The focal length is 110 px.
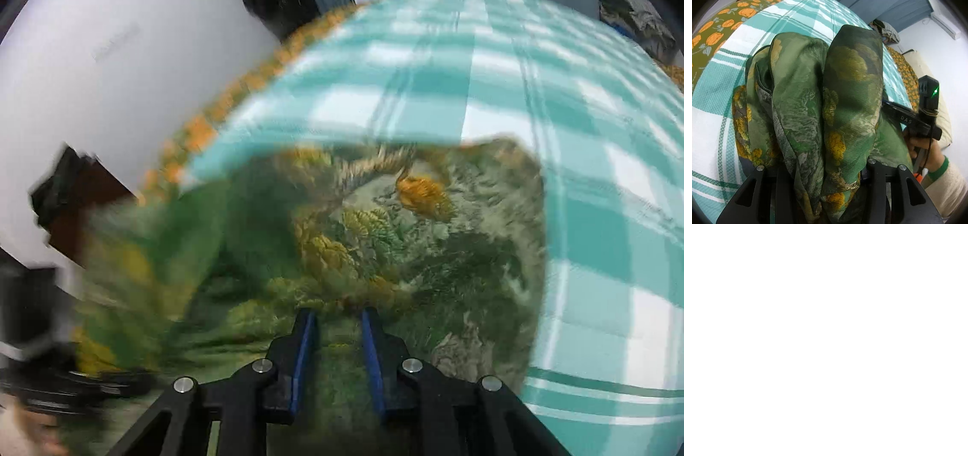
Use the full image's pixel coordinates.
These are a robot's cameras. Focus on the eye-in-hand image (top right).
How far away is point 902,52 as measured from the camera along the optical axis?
1554 millimetres

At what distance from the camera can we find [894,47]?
1.72 m

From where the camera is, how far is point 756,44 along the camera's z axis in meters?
0.12

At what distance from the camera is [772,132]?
0.316 ft

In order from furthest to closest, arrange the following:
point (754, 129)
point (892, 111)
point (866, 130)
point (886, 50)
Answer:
point (886, 50) → point (892, 111) → point (754, 129) → point (866, 130)

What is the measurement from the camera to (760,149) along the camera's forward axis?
87 mm

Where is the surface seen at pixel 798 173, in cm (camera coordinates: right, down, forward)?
(-1.9, 3.7, 6.0)

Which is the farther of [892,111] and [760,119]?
[892,111]

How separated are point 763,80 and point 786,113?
0.188 ft

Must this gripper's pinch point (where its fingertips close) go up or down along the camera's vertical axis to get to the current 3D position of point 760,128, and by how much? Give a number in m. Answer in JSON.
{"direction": "up", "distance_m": 0.021}

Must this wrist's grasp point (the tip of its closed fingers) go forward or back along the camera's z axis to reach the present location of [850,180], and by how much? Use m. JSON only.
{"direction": "back", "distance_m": 0.072}

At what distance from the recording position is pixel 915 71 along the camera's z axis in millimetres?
1172

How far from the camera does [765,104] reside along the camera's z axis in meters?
0.09

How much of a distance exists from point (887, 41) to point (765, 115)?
2668 millimetres

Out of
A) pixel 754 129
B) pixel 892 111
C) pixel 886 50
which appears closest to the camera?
pixel 754 129

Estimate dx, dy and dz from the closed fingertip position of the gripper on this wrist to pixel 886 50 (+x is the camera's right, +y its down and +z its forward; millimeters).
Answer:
(746, -874, 934)

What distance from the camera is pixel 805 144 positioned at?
0.212 ft

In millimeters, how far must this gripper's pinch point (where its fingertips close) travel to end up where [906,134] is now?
200

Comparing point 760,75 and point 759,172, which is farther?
point 760,75

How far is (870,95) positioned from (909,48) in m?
2.50

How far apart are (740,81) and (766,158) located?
0.10 m

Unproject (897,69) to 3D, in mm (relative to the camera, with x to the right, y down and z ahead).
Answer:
(819, -547, 1011)

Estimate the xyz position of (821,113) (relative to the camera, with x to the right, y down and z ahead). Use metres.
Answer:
(-0.005, -0.001, 0.076)

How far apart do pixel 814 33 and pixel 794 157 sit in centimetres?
29.1

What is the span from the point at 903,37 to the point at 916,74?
1250 millimetres

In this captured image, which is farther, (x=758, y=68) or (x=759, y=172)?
(x=758, y=68)

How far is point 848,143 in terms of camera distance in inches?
2.37
